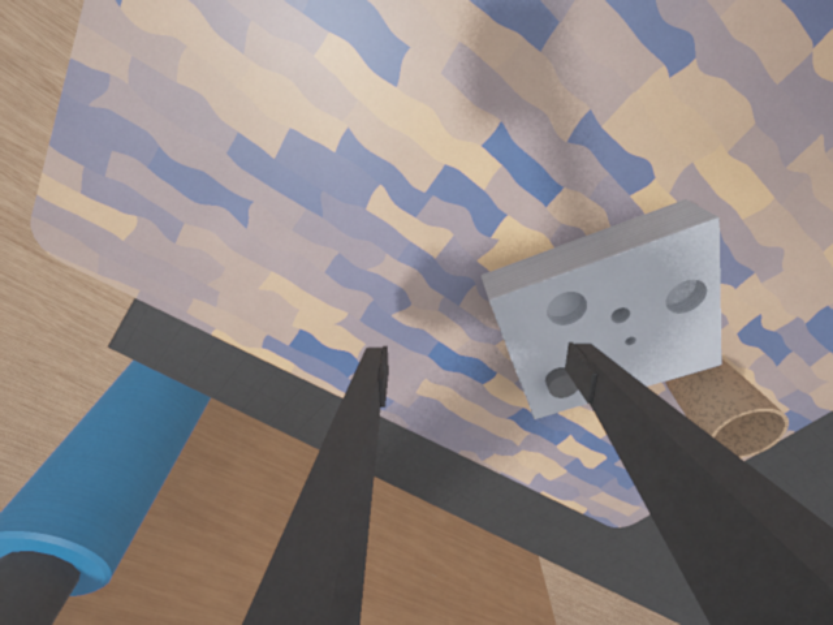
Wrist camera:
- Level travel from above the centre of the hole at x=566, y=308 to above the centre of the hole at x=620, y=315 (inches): 1
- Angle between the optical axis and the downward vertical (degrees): 33
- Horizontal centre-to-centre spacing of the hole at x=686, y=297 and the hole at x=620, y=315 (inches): 1
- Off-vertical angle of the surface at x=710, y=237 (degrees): 90
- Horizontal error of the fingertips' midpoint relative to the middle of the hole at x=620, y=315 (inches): 3
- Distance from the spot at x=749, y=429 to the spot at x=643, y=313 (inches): 4
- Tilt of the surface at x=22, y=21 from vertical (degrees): 90
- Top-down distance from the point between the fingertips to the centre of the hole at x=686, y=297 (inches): 4
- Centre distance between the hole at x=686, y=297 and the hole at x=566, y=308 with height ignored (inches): 2
